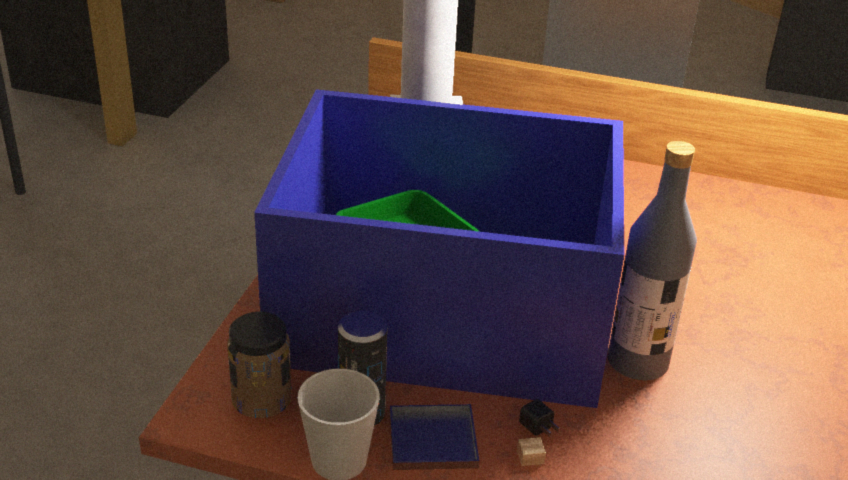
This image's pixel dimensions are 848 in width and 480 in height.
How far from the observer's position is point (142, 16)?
10.502 ft

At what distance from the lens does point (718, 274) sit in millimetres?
1500

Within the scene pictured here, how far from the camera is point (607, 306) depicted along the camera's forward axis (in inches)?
46.69

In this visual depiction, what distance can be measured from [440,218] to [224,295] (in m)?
1.334

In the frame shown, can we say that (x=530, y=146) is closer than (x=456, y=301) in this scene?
No

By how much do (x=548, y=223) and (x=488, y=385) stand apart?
296 millimetres

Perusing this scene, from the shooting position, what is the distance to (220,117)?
3.399 meters

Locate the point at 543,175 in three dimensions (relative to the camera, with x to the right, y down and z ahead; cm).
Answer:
(15.8, -8.5, 143.7)

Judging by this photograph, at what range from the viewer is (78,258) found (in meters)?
2.762

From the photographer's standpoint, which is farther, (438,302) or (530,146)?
(530,146)

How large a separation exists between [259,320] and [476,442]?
0.904 ft

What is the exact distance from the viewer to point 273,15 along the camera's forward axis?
406.0cm

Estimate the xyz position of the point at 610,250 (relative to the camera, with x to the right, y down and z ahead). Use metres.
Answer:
(0.197, 0.011, 1.151)

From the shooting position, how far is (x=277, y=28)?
3966 millimetres

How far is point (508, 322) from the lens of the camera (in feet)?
3.996

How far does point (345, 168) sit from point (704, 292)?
20.16 inches

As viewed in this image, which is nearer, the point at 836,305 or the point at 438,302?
the point at 438,302
